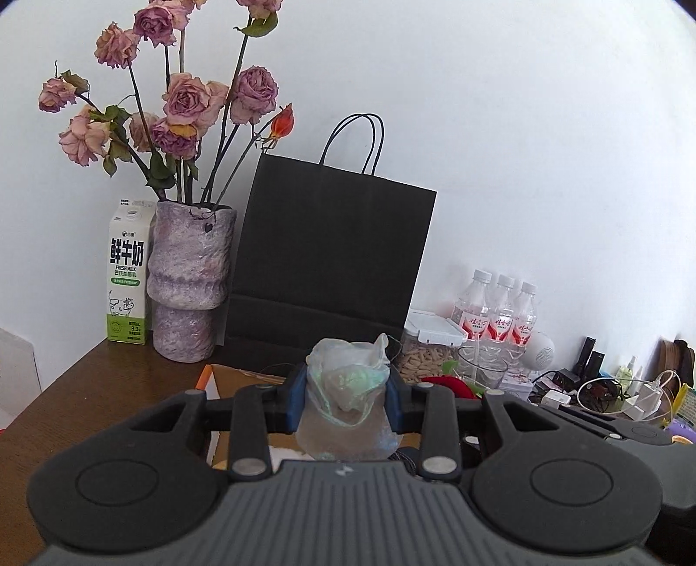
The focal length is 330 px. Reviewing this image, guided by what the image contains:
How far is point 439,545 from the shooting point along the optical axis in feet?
0.12

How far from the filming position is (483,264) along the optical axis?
58.4cm

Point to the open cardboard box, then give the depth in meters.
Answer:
(226, 379), 0.354 meters

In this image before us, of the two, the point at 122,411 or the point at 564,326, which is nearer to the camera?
the point at 122,411

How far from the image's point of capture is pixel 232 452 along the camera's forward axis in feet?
0.21

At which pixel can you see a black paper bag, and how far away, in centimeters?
[331,261], 44.5 centimeters

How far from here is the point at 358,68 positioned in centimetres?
46.9

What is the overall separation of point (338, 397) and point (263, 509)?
81 millimetres

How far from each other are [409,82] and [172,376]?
620 mm

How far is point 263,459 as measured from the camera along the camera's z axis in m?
0.06

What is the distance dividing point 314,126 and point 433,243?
29.0 cm

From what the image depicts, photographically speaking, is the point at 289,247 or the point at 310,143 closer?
the point at 289,247

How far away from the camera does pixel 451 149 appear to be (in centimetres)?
52.3

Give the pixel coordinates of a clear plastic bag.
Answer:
(346, 409)

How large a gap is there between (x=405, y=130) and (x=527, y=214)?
0.30 metres

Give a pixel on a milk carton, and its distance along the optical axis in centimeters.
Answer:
(127, 274), 42.5 centimeters

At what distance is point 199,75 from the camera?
439 millimetres

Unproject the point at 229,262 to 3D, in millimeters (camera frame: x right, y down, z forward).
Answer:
(-176, -44, 472)

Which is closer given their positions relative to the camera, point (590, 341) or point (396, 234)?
point (396, 234)

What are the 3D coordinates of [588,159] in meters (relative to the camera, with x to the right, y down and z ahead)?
(0.568, -0.309, 0.552)

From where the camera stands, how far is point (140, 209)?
0.43 metres
